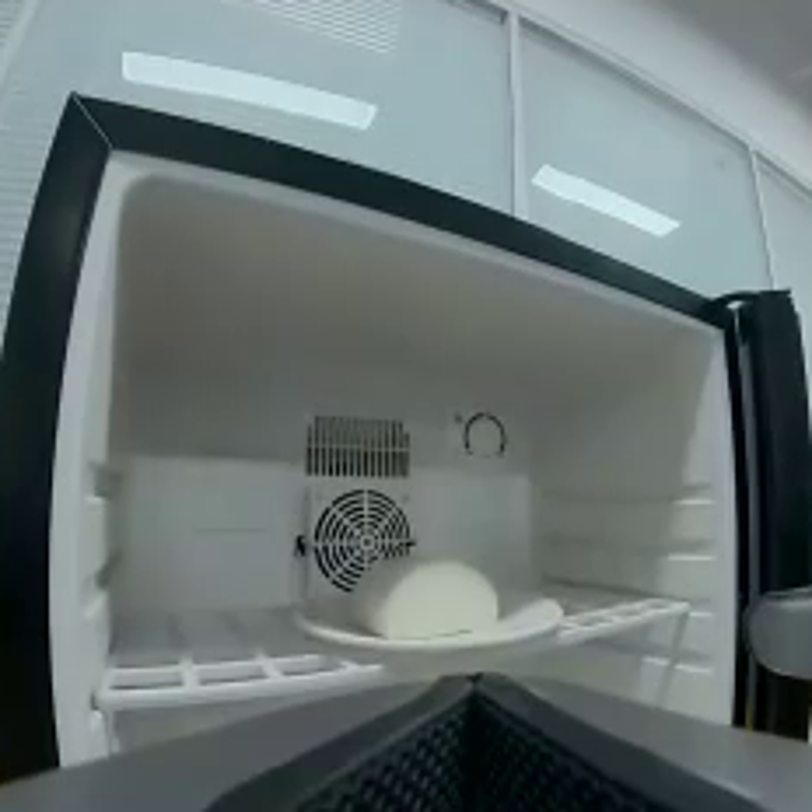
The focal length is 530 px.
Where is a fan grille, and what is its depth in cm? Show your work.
Pixel: (358, 533)
Edges: (315, 562), (399, 505)
Size in the image = √((399 − 315)² + (562 − 505)²) = 102 px
Physical size ≈ 7.8 cm
Distance from the camera = focal length × physical size / size in the image = 530 × 7.8 / 102 = 40.5 cm
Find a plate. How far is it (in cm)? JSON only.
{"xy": [530, 621], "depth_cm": 28.8}
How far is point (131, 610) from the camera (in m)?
0.302
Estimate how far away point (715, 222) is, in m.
1.541
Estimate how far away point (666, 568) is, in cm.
36.5
